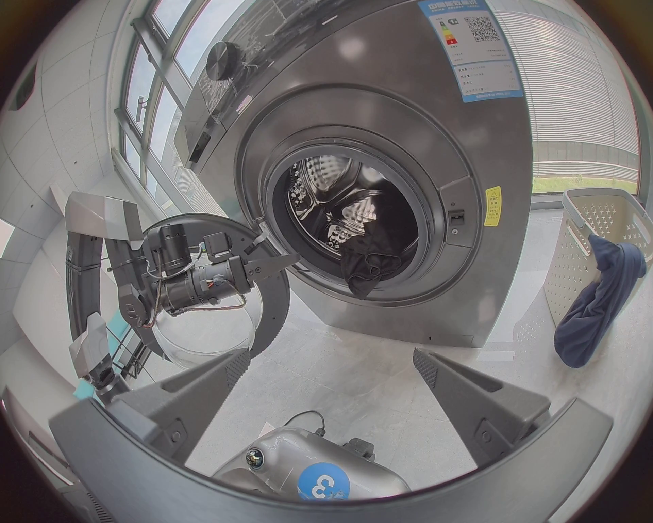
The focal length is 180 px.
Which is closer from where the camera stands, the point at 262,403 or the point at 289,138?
the point at 289,138

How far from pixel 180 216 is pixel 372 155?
0.391 m

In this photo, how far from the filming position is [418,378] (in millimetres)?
432

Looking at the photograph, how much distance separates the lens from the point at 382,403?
0.426 meters

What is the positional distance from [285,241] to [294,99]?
0.289 metres

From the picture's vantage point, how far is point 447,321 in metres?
0.350

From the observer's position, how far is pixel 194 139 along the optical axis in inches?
9.85

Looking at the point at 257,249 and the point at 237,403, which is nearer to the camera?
the point at 257,249

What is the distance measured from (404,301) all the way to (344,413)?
0.416 meters

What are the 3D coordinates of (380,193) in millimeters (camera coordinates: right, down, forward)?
(166, -208, 513)

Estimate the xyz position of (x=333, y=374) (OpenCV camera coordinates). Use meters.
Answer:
(0.025, 0.411, 0.574)

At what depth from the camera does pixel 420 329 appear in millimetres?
424

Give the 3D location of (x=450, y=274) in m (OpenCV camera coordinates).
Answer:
(0.209, 0.023, 0.260)

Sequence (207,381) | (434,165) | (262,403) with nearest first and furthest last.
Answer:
(207,381)
(434,165)
(262,403)

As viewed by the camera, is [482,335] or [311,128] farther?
[482,335]

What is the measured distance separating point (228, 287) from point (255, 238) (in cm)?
19.0

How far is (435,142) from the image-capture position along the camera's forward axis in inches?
5.51

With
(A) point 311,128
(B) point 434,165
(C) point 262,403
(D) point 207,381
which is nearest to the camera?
(D) point 207,381

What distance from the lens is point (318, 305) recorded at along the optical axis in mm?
607

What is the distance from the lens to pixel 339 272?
441 mm

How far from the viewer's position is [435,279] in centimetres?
28.9

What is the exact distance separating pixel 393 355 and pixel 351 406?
21.5 cm

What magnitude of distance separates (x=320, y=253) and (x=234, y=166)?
0.944ft
